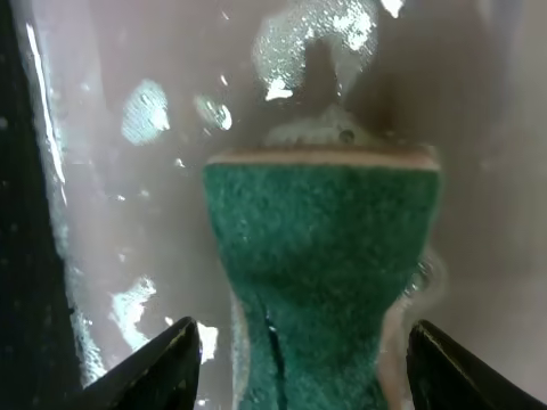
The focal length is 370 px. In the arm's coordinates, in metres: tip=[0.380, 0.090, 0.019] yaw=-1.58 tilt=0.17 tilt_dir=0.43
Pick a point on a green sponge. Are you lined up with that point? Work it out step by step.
Green sponge: pixel (321, 210)
Where the gripper would land: (301, 339)
Offset right in the image ≈ 0.005 m
Offset up in the image ≈ 0.039 m
Image right, in the arm's axes = (cos(yaw), sin(yaw)) = (cos(-1.58), sin(-1.58)) = (-0.009, -1.000)
Image up, in the arm's axes = (-sin(yaw), cos(yaw)) = (1.000, -0.009)
Move = offset right × image right + offset up × image up = 0.005 × (-0.009, -1.000) + 0.039 × (1.000, -0.009) = (0.039, -0.005) m
Goal = tip + move = (0.380, 0.090) + (0.039, -0.005) = (0.419, 0.085) m
Distance to move = √(0.039² + (-0.005)²) = 0.039 m
Lined up (within 0.02 m)? 0.039 ≥ 0.02, so no
